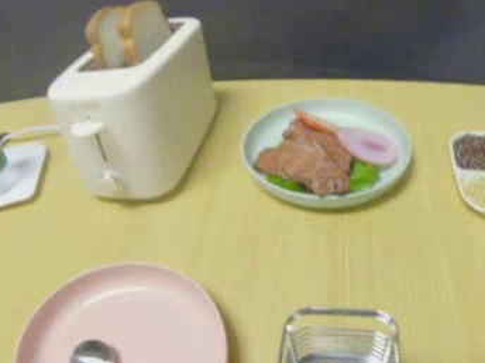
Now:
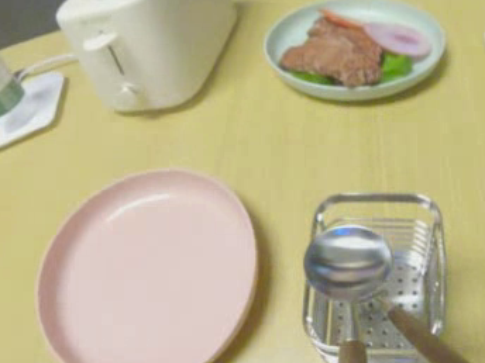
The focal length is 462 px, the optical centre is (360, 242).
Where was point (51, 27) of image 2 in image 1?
[39, 94]
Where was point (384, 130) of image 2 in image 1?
[349, 238]
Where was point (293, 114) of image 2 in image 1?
[265, 217]
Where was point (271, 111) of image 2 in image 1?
[244, 212]
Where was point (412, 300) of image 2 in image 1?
out of view
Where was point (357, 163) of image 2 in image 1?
[322, 269]
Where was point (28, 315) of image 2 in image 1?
out of view
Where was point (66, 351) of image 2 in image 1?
out of view
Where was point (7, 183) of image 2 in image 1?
out of view
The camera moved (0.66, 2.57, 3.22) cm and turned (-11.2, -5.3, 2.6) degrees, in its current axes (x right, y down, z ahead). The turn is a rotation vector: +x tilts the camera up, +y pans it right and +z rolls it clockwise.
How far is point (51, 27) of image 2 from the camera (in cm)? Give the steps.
In image 1: (39, 94)
Lens distortion: too large to triangulate
Depth ≈ 68.5 cm
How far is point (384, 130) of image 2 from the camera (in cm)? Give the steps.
In image 1: (349, 238)
Lens distortion: too large to triangulate
Depth ≈ 44.0 cm
